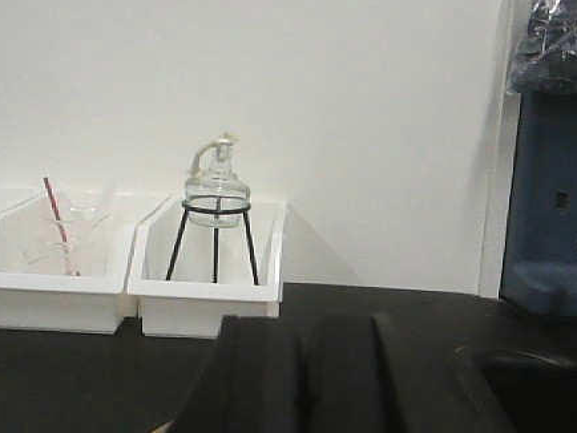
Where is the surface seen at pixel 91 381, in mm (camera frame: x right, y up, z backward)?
(-173, -146, -594)

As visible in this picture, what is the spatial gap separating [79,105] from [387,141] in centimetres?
40.3

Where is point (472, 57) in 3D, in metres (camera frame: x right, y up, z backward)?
(0.234, 0.202, -0.828)

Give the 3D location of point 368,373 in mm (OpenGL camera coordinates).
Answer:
(12, -23, -96)

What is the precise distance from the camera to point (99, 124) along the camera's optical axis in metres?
0.862

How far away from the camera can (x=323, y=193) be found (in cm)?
87.3

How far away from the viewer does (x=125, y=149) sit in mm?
869

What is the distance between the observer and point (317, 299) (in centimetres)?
84.1

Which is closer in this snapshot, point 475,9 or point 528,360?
point 528,360

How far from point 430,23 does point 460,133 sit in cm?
14.6

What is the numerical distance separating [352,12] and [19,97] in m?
0.442

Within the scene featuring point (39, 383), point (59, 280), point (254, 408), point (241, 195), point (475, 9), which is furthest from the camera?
point (475, 9)

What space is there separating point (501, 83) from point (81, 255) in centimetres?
56.5

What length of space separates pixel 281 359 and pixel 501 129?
2.616ft

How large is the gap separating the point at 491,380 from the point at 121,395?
36.0cm

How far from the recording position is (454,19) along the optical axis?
81.9cm

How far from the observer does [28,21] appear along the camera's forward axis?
837 millimetres

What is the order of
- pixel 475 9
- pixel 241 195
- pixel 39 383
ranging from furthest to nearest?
pixel 475 9 → pixel 241 195 → pixel 39 383

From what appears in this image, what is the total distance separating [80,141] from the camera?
0.868 m

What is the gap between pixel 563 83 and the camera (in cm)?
74.0

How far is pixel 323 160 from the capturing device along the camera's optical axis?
0.863 metres

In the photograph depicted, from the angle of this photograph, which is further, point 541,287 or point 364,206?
point 364,206

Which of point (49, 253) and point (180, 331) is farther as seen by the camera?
point (49, 253)
